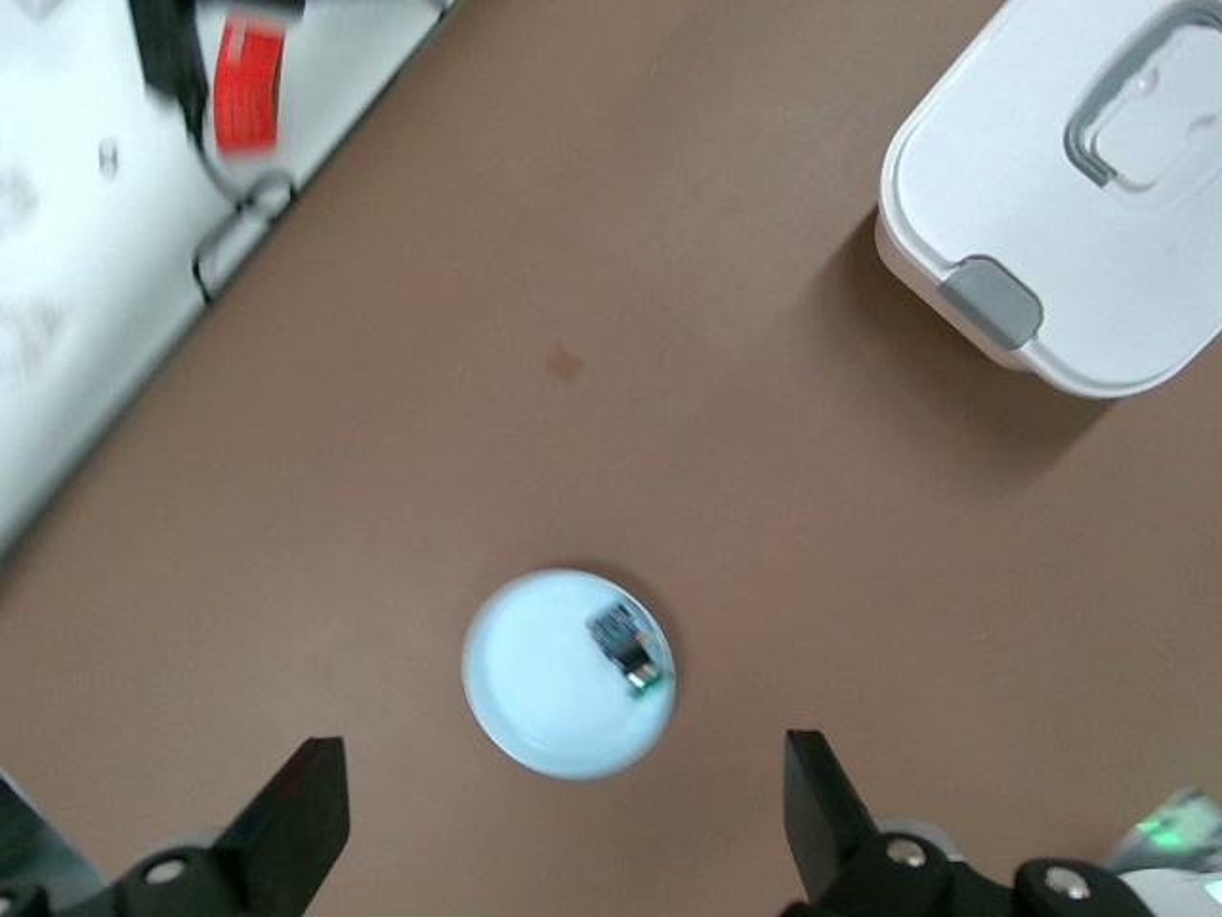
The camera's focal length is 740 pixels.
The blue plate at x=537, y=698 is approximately 19 centimeters in width.
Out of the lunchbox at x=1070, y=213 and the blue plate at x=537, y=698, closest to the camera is the lunchbox.
